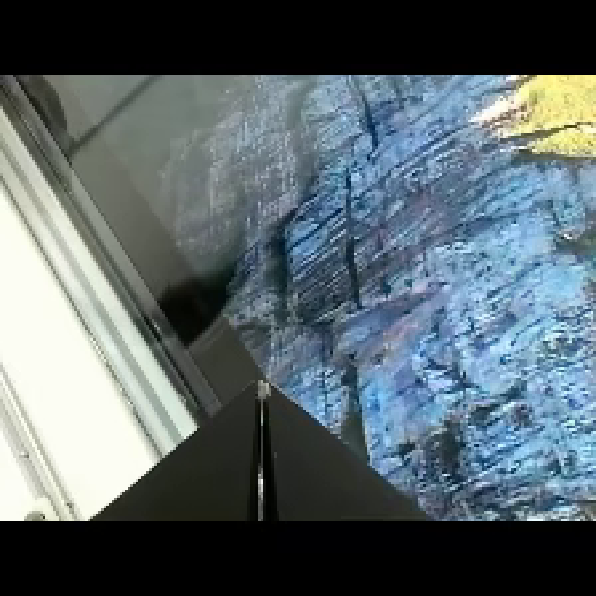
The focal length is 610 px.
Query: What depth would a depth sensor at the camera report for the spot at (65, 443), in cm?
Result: The distance between the lens and the spot at (65, 443) is 53.2 cm.
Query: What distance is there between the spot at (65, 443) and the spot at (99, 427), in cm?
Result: Measured in 3D, the distance from the spot at (65, 443) to the spot at (99, 427) is 3.6 cm.
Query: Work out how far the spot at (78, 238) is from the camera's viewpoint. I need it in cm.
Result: In camera coordinates, the spot at (78, 238) has a depth of 58.0 cm.
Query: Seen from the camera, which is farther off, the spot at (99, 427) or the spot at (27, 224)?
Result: Seen from the camera, of the spot at (99, 427) and the spot at (27, 224) the further one is the spot at (27, 224).
